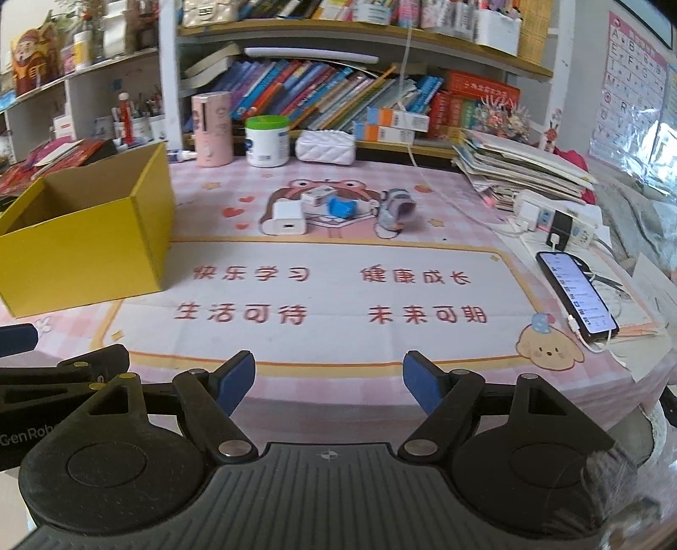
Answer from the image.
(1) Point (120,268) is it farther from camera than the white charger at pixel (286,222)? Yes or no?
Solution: No
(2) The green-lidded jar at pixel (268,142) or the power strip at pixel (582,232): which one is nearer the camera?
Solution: The power strip
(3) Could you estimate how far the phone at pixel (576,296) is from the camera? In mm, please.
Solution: Approx. 331 mm
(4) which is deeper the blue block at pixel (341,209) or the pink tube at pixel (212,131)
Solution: The pink tube
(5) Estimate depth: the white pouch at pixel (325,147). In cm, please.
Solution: Approx. 63.3 cm
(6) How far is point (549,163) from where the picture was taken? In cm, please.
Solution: Approx. 49.4 cm
